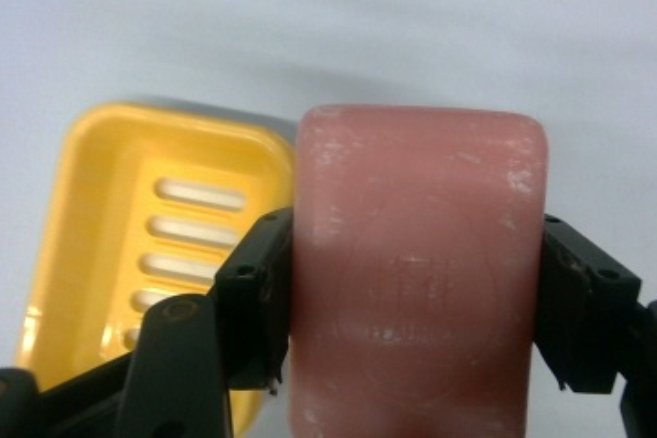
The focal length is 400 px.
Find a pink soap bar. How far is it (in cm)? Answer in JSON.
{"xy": [418, 205], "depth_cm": 6.9}
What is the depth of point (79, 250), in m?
0.164
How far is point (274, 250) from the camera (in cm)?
7.3
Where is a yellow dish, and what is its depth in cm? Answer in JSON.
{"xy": [172, 177], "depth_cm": 17.9}
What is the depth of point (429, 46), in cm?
19.7
